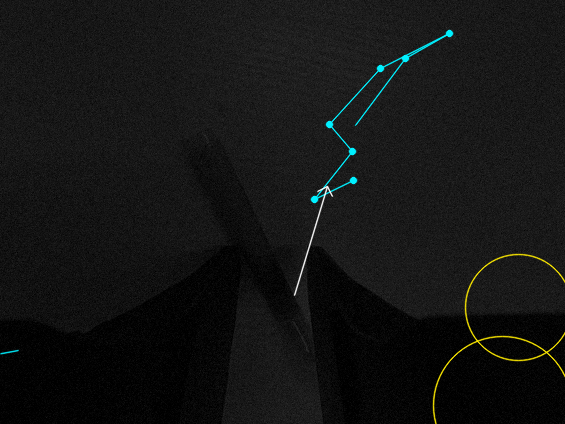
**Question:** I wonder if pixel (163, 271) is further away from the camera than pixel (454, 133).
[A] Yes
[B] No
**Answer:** B

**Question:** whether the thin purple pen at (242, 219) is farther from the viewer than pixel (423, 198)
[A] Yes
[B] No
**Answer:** B

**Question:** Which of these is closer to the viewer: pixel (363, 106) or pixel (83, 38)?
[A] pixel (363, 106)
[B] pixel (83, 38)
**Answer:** B

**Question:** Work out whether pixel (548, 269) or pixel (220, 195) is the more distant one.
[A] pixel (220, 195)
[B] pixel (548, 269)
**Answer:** B

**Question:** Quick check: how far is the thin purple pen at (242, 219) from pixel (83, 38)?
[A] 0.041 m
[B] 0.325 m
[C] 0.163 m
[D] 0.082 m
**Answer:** D

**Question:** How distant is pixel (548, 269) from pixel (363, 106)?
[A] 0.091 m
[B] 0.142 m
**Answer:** B

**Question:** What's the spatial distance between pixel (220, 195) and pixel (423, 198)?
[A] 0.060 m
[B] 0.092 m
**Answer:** B

